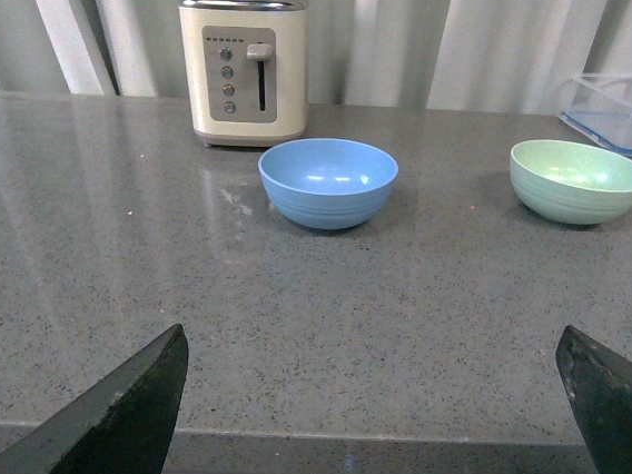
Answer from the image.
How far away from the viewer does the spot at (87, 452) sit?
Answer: 65 mm.
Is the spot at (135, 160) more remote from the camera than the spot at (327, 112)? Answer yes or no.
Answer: No.
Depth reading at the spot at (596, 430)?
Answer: 85 mm.
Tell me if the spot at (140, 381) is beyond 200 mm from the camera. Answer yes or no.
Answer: No.
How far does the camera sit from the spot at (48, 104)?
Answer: 806 mm.
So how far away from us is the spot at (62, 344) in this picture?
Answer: 299 mm.
